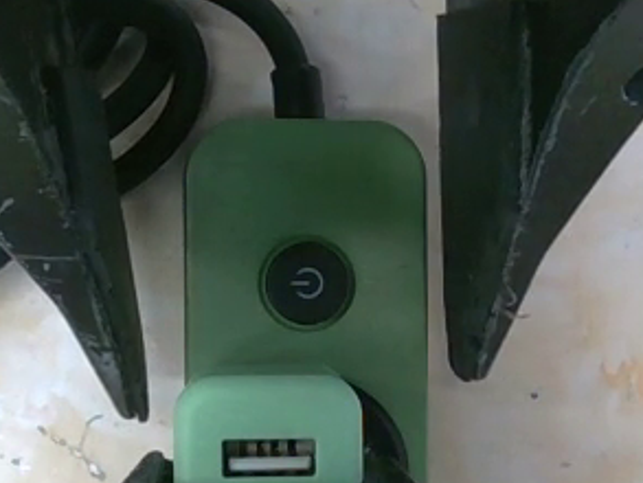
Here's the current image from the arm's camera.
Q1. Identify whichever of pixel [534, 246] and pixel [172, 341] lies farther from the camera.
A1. Pixel [172, 341].

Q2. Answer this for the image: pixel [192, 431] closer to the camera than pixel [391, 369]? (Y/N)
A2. Y.

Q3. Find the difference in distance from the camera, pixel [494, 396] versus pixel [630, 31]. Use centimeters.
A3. Approximately 9.8cm.

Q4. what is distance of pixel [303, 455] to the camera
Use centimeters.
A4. Approximately 12.6cm.

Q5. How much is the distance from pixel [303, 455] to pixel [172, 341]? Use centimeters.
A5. Approximately 8.1cm.

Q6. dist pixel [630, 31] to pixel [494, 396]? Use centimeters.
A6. Approximately 11.4cm.

